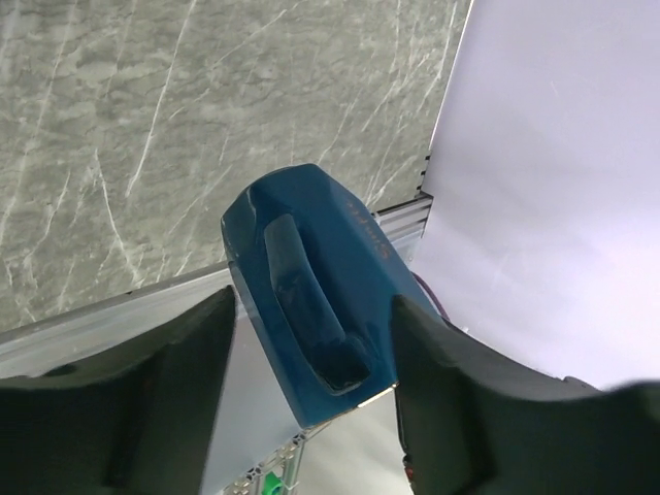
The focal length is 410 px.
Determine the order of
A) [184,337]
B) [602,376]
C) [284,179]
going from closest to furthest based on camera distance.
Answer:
[184,337], [284,179], [602,376]

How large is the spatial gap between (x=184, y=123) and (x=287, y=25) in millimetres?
139

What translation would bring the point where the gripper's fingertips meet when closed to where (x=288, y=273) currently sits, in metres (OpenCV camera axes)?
(-0.010, -0.008, 0.012)

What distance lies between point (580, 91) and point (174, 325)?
2.176 ft

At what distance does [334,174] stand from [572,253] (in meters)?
0.407

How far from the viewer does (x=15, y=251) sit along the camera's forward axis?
0.311 metres

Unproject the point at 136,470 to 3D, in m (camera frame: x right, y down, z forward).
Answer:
(-0.036, 0.041, 0.075)

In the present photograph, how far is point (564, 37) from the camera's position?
568 mm

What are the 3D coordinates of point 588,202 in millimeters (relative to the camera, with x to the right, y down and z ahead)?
(392, -72, 603)

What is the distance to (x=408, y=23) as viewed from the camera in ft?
1.660

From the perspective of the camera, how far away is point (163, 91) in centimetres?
33.3

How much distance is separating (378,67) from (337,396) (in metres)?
0.459

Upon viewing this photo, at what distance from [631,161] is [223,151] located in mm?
547

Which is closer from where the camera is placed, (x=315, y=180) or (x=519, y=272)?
(x=315, y=180)

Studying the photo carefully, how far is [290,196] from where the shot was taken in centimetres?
18.2

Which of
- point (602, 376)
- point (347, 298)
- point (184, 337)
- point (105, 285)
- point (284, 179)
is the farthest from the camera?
point (602, 376)

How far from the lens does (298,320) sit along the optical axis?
15.7 centimetres

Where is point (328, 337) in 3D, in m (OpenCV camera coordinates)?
(0.000, 0.033, 0.151)

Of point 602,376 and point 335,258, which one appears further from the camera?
point 602,376

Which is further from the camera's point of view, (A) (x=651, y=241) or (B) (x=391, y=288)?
(A) (x=651, y=241)

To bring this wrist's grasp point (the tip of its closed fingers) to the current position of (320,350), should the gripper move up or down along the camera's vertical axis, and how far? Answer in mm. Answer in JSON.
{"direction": "down", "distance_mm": 20}

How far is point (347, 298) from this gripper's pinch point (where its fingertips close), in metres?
0.018

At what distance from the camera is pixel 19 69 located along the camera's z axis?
0.261 meters

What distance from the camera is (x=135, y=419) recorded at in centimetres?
7.3

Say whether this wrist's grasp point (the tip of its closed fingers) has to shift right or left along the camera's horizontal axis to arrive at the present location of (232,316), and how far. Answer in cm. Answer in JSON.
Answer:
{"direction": "left", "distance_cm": 2.7}

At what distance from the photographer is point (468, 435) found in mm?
63
